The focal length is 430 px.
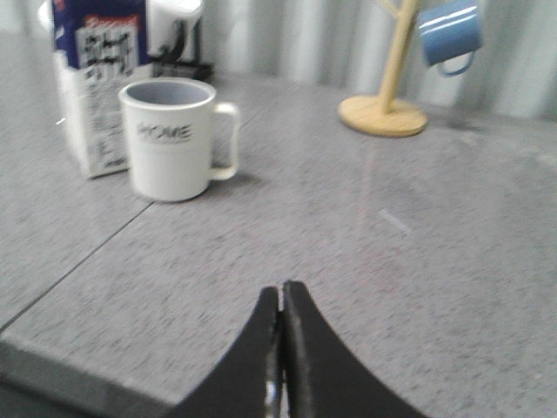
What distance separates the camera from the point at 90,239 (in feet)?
1.178

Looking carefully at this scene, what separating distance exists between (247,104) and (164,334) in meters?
0.456

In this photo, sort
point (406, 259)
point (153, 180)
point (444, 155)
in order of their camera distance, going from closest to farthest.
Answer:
point (406, 259) < point (153, 180) < point (444, 155)

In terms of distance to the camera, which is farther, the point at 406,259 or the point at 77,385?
the point at 406,259

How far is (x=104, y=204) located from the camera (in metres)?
0.404

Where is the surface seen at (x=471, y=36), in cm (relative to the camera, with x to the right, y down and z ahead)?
(23.7, -19.7, 52.4)

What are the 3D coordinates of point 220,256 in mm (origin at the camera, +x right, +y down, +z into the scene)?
(-45, 47, 351)

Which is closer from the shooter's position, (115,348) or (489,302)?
(115,348)

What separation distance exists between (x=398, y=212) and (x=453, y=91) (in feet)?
1.406

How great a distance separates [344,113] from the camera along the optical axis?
2.054 ft

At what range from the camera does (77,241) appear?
0.355 meters

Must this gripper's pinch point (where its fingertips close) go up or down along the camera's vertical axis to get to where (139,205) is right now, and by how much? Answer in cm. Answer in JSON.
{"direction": "up", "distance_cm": 2.6}

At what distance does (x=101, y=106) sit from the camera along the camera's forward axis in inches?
16.20

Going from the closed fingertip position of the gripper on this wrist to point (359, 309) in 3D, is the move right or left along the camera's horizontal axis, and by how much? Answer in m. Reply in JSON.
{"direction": "right", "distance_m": 0.057}

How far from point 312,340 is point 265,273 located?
256mm

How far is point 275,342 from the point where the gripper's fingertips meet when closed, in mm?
31

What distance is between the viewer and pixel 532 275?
35.9cm

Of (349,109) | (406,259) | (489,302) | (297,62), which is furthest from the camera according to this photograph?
(297,62)

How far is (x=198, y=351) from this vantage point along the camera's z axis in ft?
0.891

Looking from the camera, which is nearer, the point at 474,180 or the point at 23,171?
the point at 23,171

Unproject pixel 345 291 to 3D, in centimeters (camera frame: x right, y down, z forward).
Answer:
(5.3, 7.0, 32.7)

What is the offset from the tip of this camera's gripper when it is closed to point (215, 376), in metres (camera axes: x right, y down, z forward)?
(-0.013, -0.002, -0.043)

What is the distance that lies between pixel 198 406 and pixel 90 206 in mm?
373

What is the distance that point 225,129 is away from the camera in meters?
0.580

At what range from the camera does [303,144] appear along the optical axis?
1.823 feet

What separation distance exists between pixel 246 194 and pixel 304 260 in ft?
0.373

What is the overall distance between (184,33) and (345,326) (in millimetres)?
491
